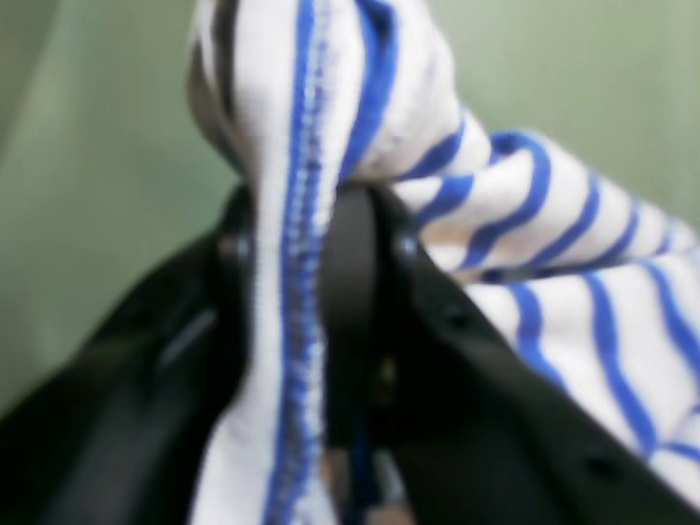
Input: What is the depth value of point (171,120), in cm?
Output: 21.1 centimetres, roughly.
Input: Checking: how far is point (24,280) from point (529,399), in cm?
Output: It comes to 16.6 centimetres.
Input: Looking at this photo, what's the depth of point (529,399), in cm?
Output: 7.2 centimetres, roughly.
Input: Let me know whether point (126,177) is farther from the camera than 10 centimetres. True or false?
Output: True
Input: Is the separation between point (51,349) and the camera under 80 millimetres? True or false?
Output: False
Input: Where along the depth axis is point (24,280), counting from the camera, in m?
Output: That's 0.185 metres.
